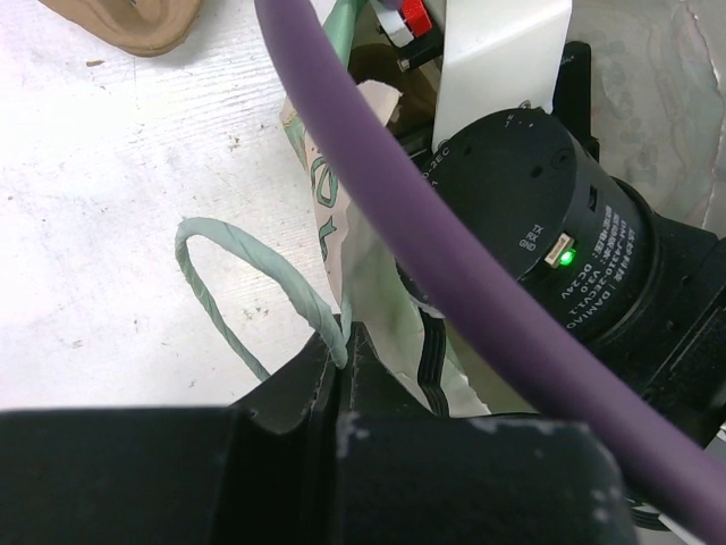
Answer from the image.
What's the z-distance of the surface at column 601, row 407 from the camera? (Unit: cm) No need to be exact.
~6 cm
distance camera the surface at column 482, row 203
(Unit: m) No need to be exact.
~0.13 m
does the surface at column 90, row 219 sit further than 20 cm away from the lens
Yes
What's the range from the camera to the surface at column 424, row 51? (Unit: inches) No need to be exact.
~7 in
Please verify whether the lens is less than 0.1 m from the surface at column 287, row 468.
Yes
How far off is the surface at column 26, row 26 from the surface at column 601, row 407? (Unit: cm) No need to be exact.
~42 cm
